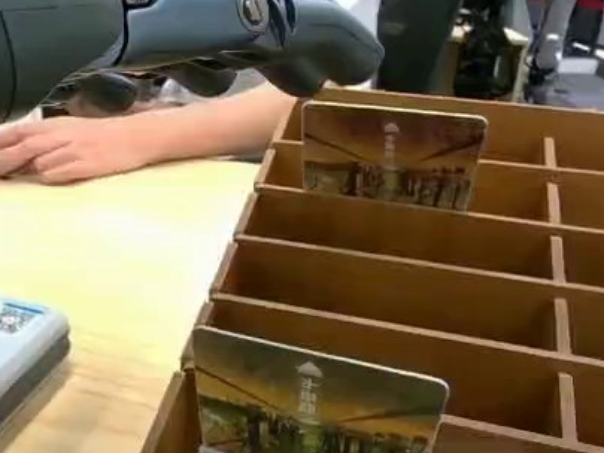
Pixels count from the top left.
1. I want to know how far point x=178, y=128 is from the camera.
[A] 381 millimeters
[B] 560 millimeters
B
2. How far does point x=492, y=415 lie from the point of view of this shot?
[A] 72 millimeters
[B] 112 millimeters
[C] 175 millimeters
C
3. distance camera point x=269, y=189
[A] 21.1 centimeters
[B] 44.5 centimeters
A
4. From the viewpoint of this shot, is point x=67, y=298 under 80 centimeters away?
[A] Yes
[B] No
A
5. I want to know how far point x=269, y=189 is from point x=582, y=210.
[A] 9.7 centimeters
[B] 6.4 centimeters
A
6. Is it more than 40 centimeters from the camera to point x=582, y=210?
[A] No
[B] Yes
A
